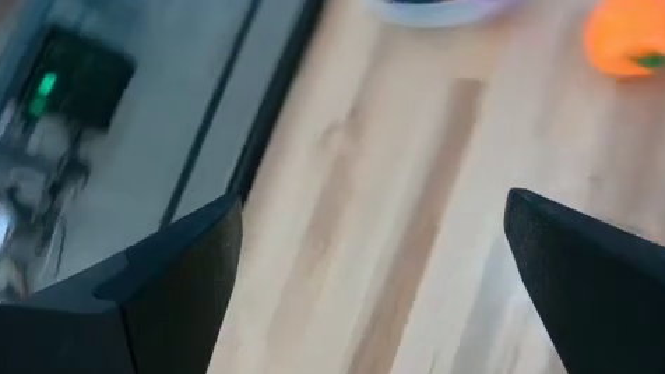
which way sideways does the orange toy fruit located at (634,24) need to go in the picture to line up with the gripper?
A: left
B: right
A
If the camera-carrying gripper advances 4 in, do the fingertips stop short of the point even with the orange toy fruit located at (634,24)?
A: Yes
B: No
A
